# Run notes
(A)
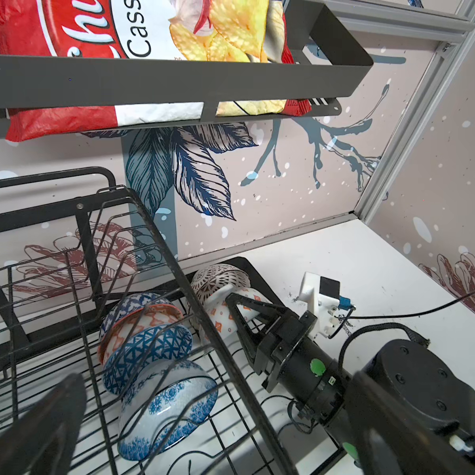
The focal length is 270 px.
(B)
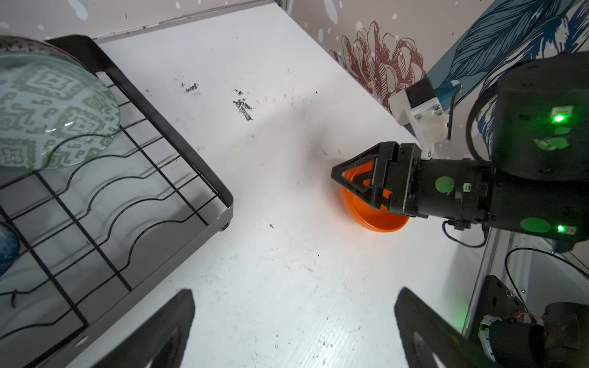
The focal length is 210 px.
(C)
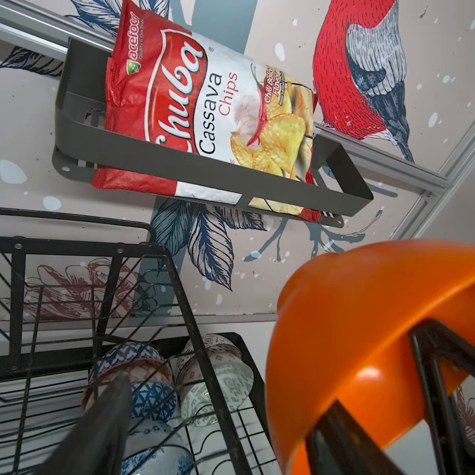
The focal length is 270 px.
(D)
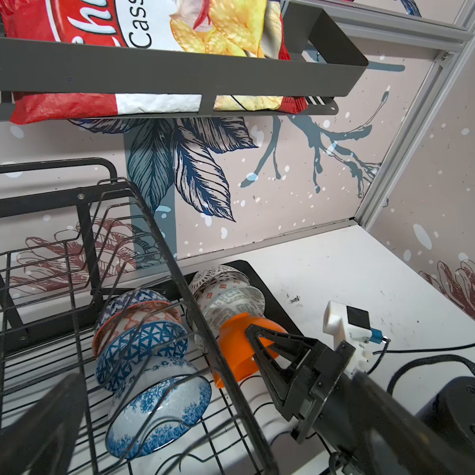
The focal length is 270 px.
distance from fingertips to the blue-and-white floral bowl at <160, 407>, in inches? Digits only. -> 9.2
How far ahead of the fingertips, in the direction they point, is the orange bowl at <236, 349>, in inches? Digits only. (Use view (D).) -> 6.4
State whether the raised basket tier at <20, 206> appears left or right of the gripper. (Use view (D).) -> left
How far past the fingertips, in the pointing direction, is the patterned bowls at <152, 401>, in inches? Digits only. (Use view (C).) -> 5.5
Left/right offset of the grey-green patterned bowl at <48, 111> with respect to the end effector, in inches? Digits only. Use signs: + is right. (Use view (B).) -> -11.2
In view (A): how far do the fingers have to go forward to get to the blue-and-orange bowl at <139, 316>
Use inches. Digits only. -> 7.2
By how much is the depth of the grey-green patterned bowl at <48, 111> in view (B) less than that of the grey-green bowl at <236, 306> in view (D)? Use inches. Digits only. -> 5.4
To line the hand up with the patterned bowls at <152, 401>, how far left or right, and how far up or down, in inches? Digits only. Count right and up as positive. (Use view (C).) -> -2.8, -8.8
